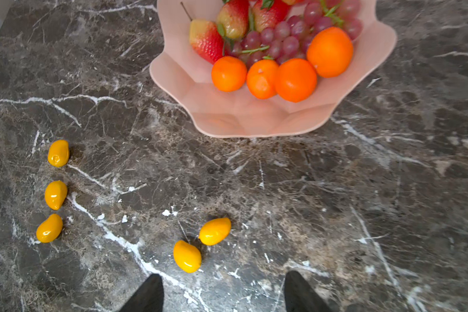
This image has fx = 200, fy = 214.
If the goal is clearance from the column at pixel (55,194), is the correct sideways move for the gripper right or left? right
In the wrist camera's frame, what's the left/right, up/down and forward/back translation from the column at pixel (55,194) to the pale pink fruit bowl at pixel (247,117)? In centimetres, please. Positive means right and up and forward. 27, 9, -5
